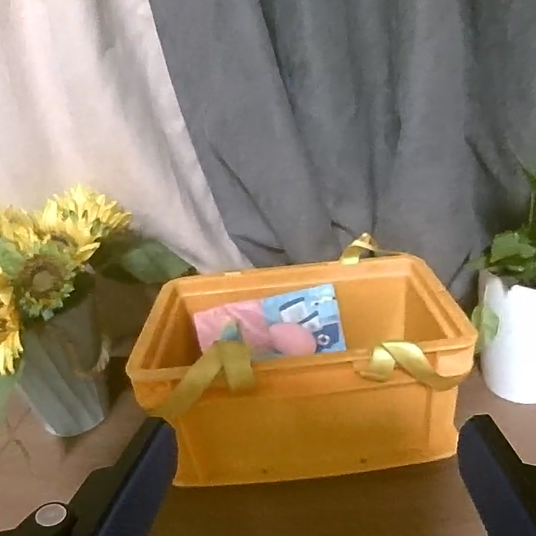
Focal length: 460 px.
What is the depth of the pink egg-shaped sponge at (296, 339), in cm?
48.0
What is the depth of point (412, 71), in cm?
41.4
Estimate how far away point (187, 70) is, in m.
0.476
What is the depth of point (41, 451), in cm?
44.8
